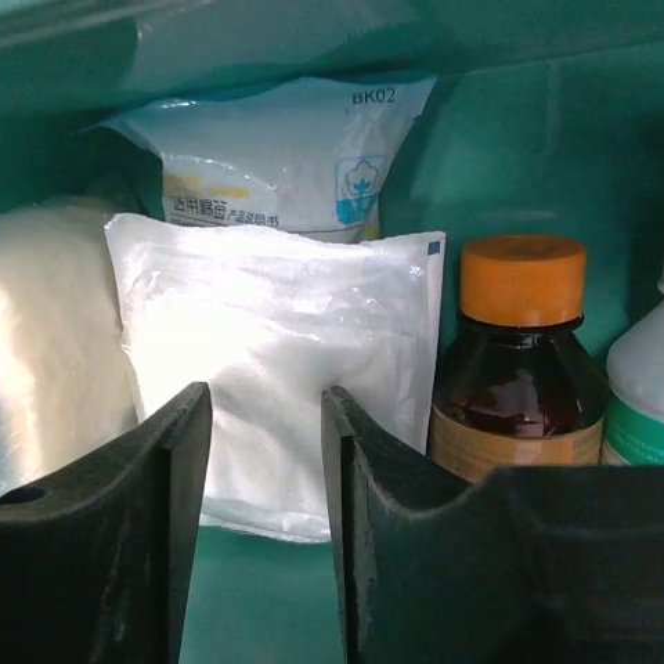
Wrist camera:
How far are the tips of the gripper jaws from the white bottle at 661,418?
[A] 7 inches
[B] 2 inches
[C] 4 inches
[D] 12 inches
C
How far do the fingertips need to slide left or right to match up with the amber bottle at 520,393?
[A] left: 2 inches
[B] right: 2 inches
B
